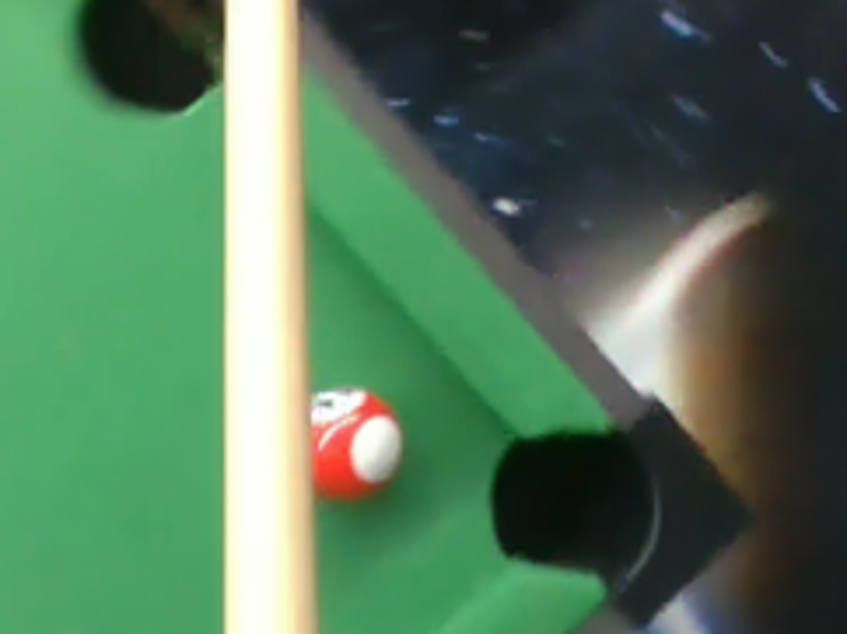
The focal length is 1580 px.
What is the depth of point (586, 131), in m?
0.433
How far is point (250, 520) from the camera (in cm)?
17.5
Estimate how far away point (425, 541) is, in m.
0.366
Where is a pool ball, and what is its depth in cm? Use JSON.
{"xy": [355, 425], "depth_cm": 34.1}
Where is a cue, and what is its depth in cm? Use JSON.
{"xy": [271, 625], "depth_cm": 16.9}
